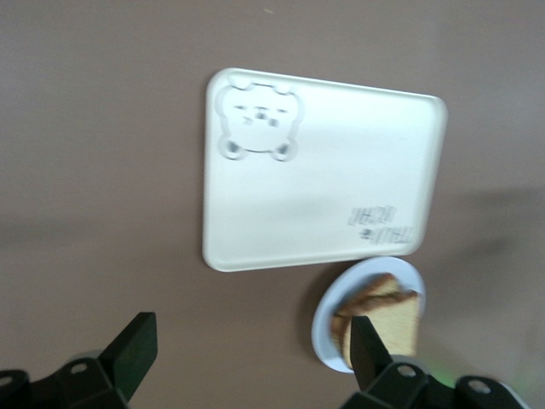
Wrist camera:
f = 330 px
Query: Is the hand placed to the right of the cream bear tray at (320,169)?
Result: No.
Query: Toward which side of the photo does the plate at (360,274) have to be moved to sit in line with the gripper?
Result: Left.
